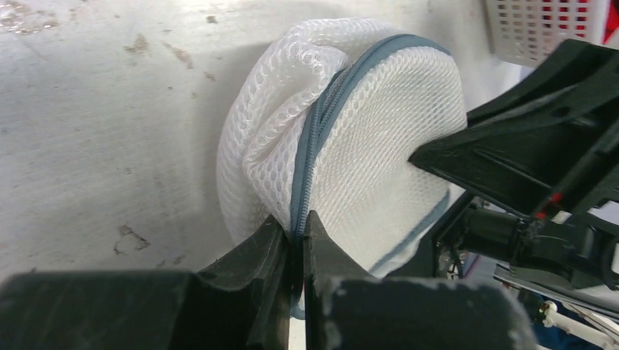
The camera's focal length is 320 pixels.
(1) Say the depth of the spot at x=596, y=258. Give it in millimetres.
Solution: 326
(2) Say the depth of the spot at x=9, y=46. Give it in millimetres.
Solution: 91
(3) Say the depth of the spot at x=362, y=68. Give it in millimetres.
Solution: 126
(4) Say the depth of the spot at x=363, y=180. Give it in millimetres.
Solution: 176
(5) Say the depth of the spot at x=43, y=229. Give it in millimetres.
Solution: 104
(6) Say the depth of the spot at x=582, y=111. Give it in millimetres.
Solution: 171
